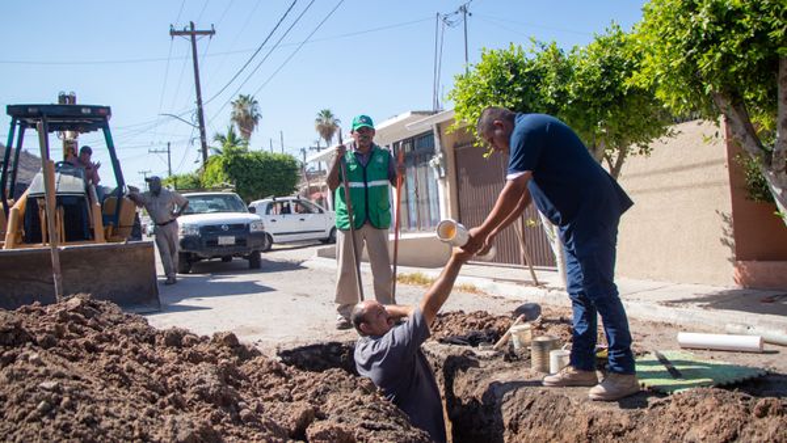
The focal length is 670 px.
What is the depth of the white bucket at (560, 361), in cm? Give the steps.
Opposite edges: (555, 349), (555, 373)
Actual size ~ 14.6 cm
Size in pixels = 373 - 349 = 24 px
Depth = focal length * actual size / size in pixels = 670 * 14.6 / 24 = 407.6 cm
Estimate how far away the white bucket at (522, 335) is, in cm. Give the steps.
Opposite edges: (521, 323), (521, 350)
Actual size ~ 19.3 cm
Size in pixels = 350 - 323 = 27 px
Depth = focal length * actual size / size in pixels = 670 * 19.3 / 27 = 478.9 cm
